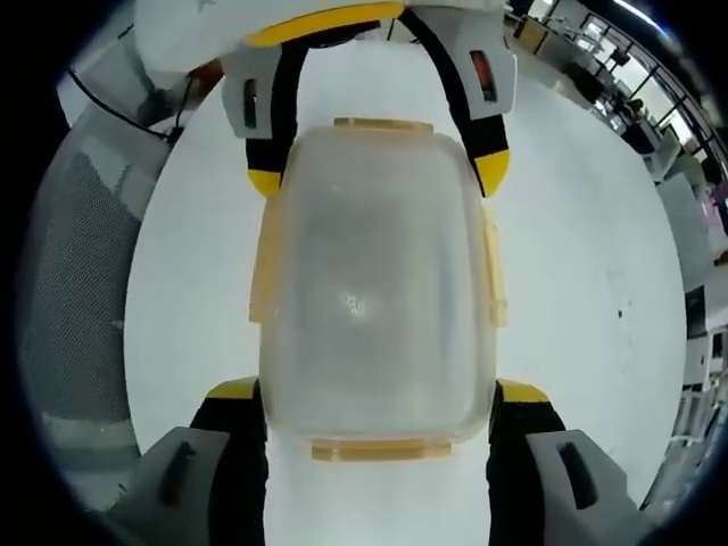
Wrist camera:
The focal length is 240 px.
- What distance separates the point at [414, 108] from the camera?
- It's about 23.0 centimeters away.
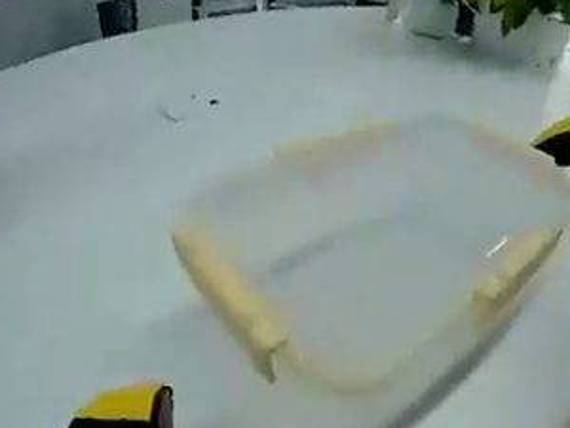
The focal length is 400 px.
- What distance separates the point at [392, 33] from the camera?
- It's about 77.6 centimeters away.
